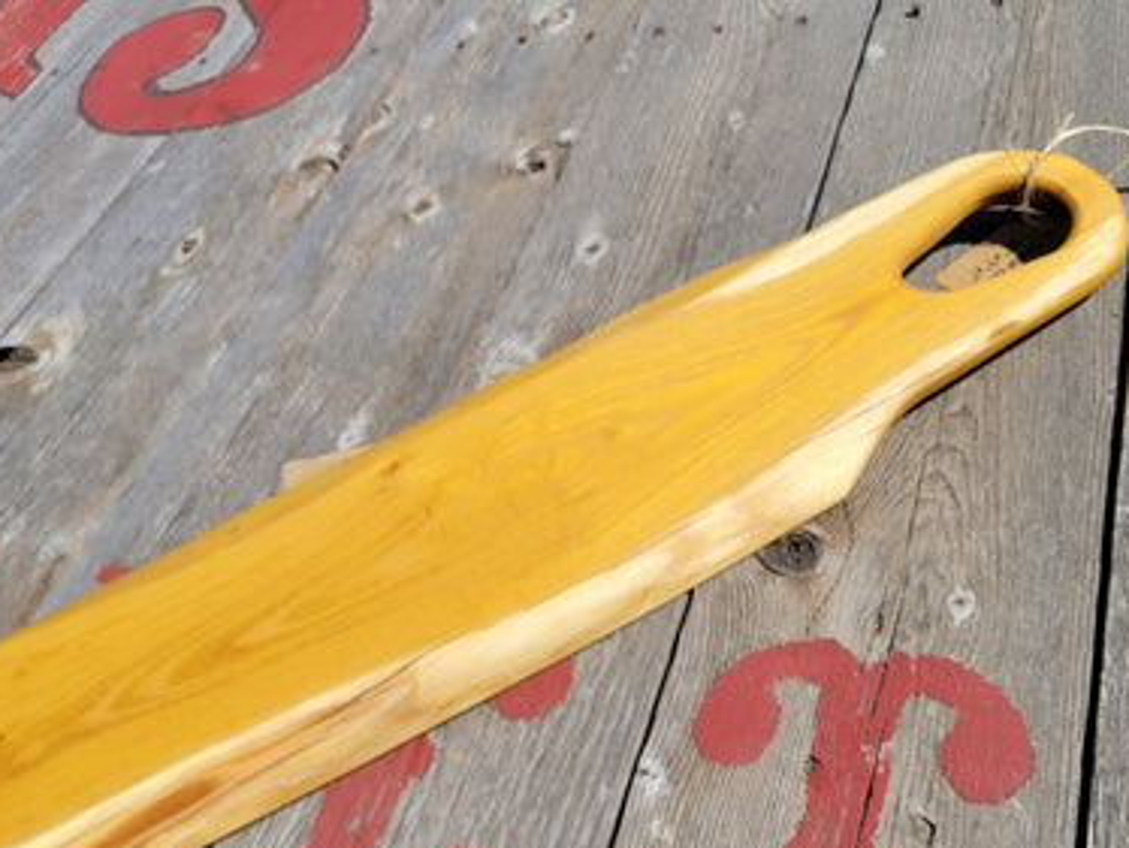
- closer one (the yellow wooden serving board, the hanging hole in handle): the yellow wooden serving board
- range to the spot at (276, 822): 76.5 cm
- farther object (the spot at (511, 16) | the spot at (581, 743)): the spot at (511, 16)
